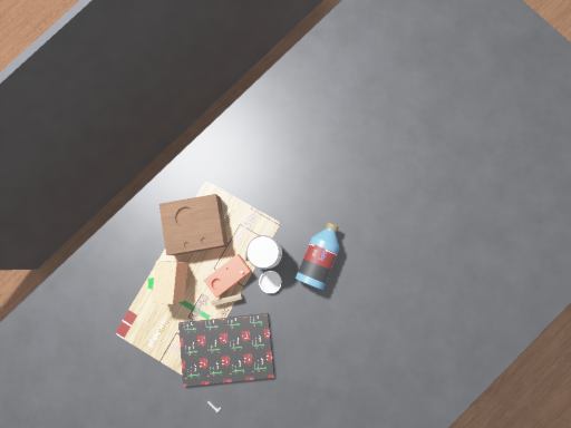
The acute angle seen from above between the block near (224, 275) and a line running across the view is 38 deg.
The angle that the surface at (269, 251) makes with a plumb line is 90 deg.
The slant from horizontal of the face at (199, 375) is 0 deg.
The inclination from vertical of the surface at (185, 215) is 89 deg.
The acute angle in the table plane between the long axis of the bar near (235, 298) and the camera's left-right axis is 13 deg.
